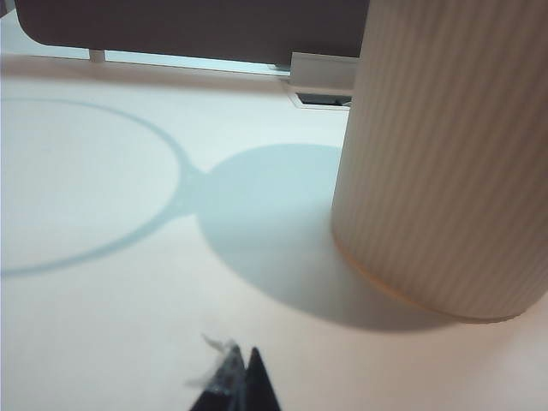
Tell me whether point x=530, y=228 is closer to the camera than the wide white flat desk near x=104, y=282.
Yes.
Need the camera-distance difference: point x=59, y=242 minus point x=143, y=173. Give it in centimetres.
-9.4
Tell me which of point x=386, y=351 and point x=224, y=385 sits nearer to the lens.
point x=224, y=385
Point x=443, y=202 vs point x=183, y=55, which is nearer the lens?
point x=443, y=202
